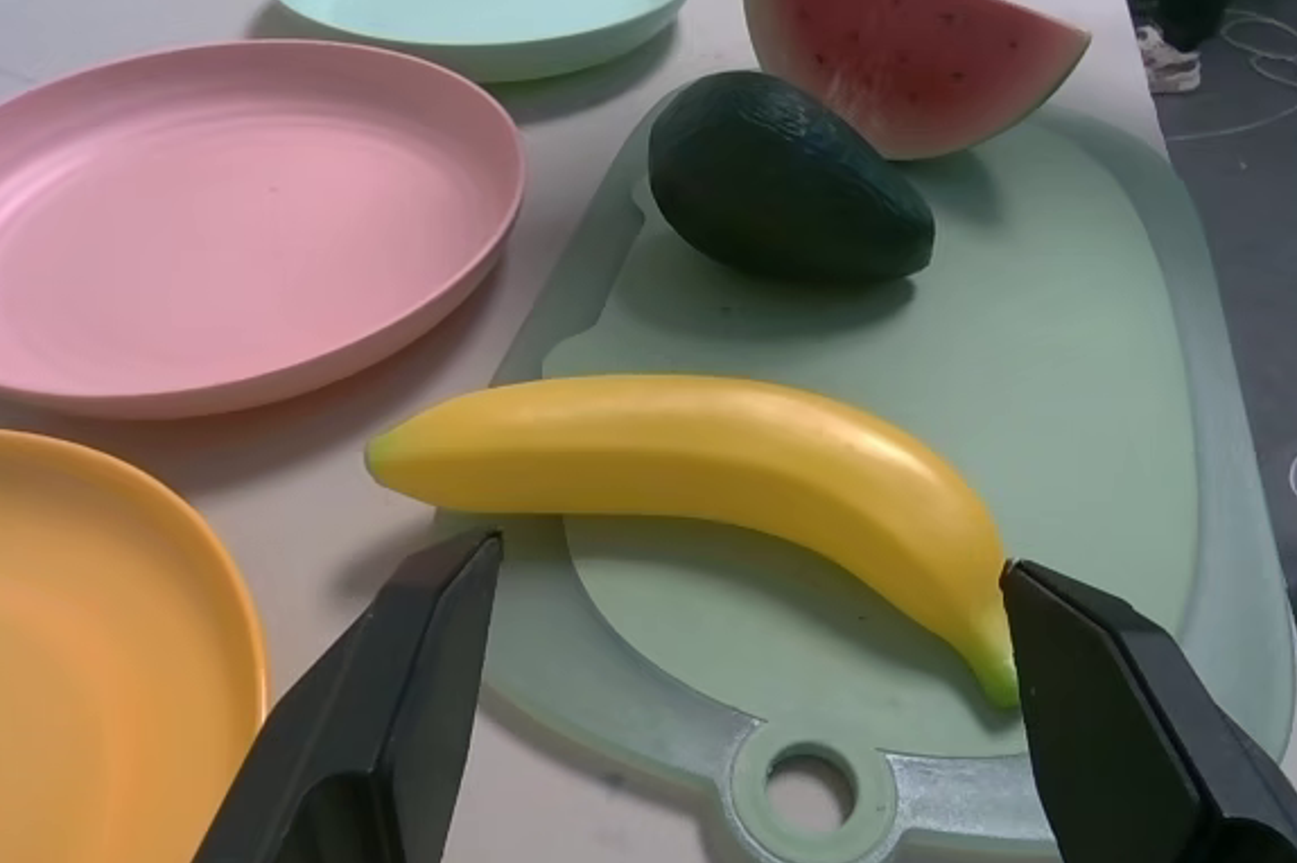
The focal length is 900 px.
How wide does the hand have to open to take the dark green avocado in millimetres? 54
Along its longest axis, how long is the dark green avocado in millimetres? 89
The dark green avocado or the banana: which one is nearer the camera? banana
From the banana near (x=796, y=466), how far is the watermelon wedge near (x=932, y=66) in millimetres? 198
